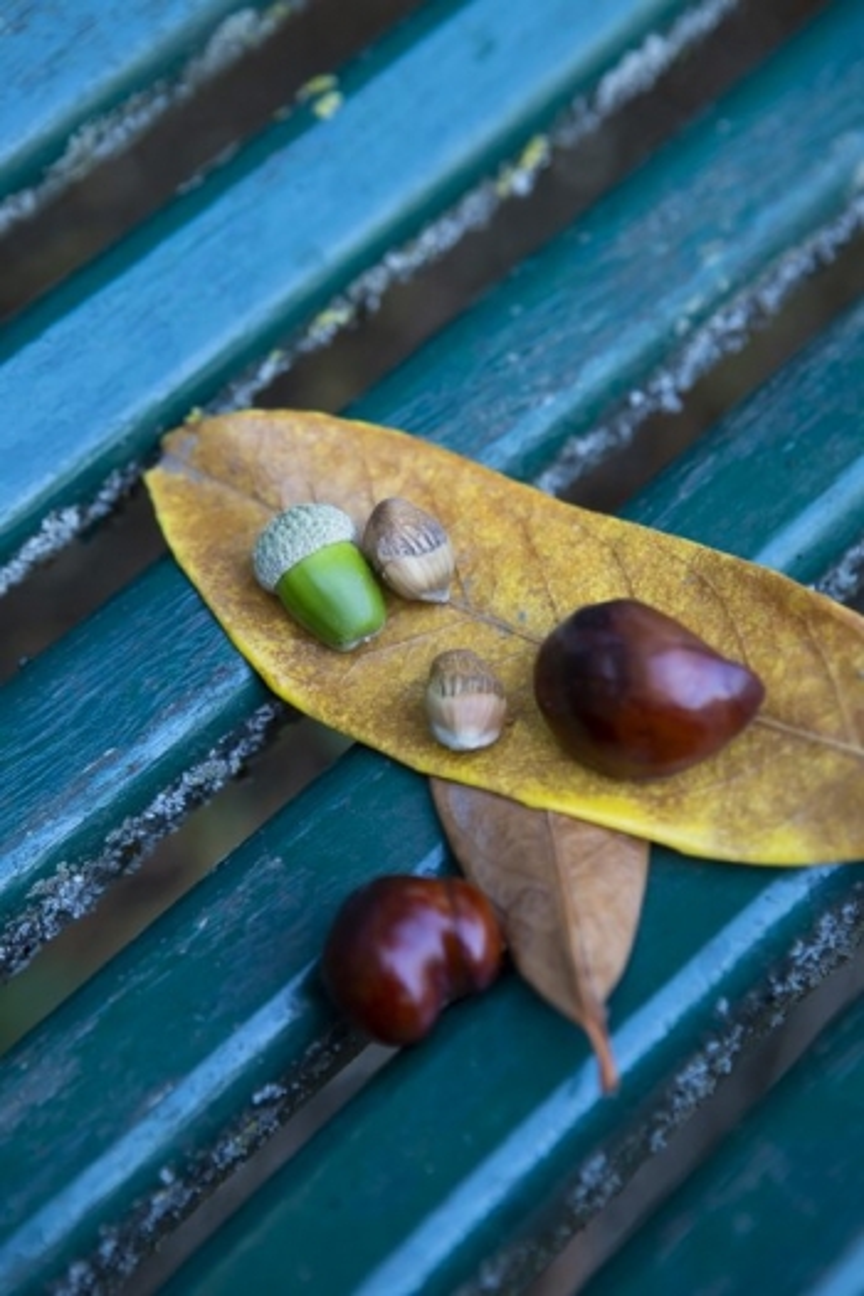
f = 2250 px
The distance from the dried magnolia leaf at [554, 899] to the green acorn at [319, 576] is 6 centimeters.
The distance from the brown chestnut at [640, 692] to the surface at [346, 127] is 14 centimeters.
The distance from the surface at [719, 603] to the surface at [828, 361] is 6 centimeters.
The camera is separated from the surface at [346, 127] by 41 centimeters.
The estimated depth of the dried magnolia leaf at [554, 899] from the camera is 34 centimeters.
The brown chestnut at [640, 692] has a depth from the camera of 33 centimeters.
